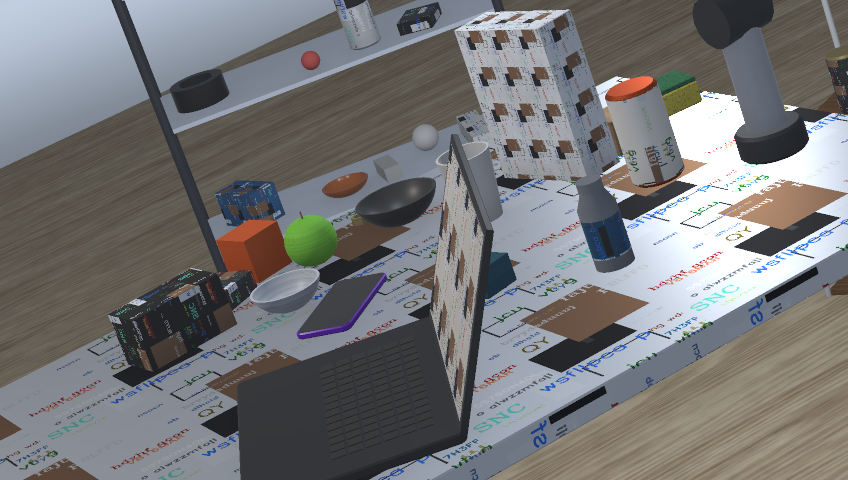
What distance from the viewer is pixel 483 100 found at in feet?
10.512

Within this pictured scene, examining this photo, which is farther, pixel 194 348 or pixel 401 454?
pixel 194 348

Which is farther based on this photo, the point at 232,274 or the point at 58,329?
the point at 58,329

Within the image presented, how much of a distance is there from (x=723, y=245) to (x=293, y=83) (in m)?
2.354

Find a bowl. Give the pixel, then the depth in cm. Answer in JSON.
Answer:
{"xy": [397, 202], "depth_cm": 326.5}

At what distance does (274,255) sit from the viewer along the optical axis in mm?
3201

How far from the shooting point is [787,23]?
6.334 metres

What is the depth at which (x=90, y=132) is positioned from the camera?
7.676 m

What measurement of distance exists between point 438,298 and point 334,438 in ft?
0.796

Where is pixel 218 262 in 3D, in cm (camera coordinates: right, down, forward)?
(-41.8, 4.6, 509.7)

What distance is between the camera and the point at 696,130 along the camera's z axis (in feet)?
10.402

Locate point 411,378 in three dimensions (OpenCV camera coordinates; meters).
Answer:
(-0.013, 0.149, 2.688)

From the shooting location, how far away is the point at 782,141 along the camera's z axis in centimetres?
295.8

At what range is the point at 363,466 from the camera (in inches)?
99.12

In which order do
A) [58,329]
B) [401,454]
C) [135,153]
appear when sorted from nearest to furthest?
[401,454], [58,329], [135,153]

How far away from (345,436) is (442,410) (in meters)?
0.107

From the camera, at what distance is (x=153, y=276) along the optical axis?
20.162 ft

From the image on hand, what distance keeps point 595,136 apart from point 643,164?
0.127m
